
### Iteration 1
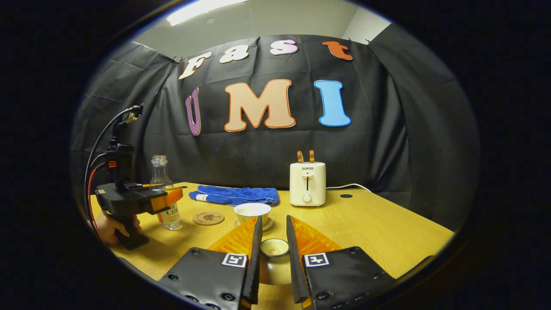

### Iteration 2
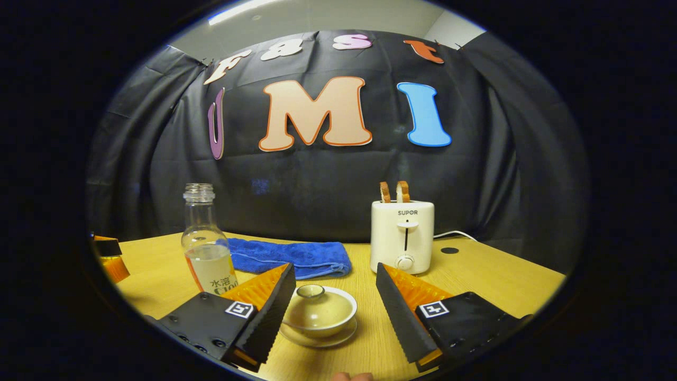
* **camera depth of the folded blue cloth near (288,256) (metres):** 0.36
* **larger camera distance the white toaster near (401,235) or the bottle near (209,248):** white toaster
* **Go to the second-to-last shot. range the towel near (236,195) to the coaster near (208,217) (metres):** 0.19
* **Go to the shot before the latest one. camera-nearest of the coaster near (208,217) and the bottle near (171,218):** bottle
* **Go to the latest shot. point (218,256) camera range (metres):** 0.15
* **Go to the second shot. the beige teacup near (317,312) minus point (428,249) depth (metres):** -0.16
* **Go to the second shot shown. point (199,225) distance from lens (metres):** 0.14
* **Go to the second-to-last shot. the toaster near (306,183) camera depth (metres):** 0.44
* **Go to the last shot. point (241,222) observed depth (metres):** 0.60
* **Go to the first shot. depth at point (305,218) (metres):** 0.35
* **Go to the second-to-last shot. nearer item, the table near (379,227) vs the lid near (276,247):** lid
